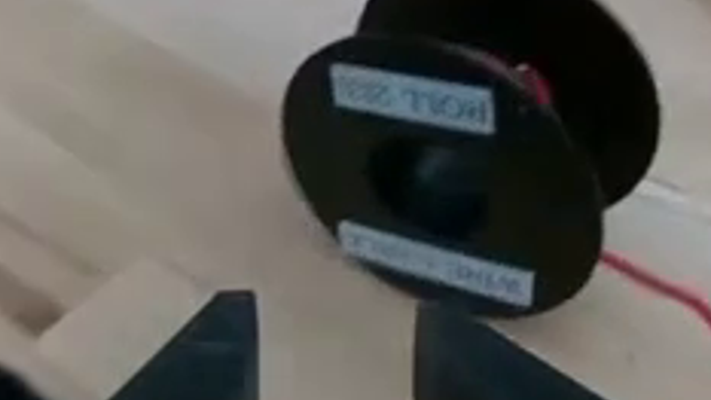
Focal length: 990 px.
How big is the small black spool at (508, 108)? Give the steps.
Physical size ≈ 7.0 cm
Edge pixels: (360, 257), (606, 11)
Size in the image = sqrt((606 - 360)^2 + (257 - 11)^2) = 348 px
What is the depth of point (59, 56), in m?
0.279
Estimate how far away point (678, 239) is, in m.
0.224
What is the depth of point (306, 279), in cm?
22.0
